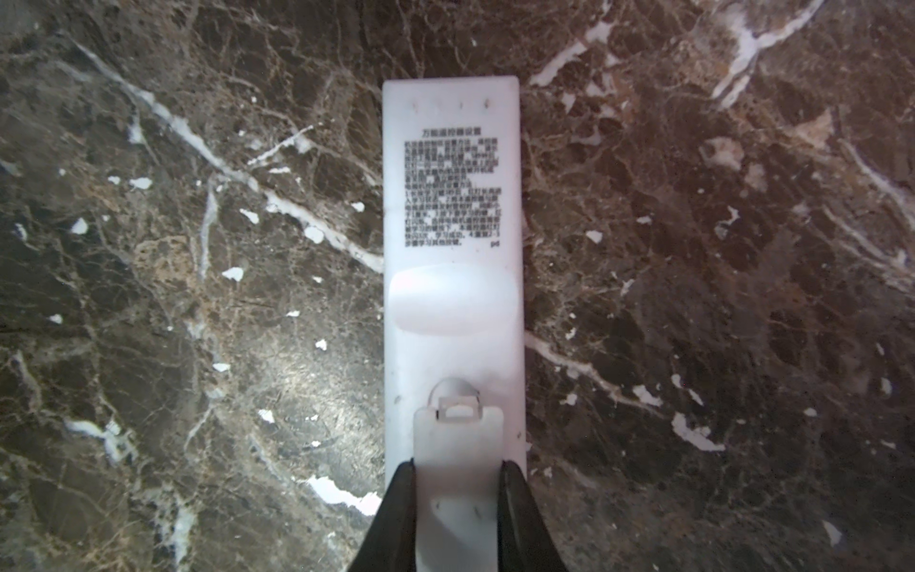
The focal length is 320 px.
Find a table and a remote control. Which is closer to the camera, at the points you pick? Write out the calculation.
Table: pixel (148, 297), depth ~ 13.1 cm
Remote control: pixel (453, 198), depth ~ 10.9 cm
Compare the depths: 10.9 < 13.1
Closer to the camera: remote control
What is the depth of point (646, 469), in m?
0.121
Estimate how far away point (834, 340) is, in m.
0.121
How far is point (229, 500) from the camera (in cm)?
12.6
